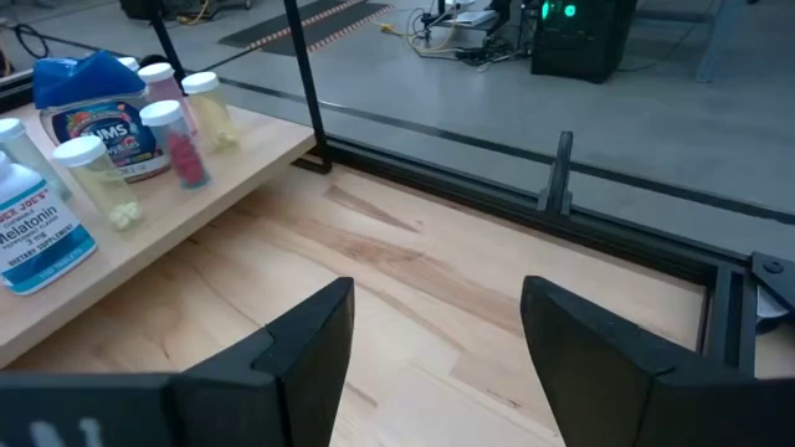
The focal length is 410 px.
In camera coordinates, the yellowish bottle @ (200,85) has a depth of 31.5 cm.
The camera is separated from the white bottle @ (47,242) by 23.4 cm.
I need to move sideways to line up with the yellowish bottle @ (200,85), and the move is 17.2 cm to the left.
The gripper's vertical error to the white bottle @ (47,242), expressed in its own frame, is 3.6 cm down.
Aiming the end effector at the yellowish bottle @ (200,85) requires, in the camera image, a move up.
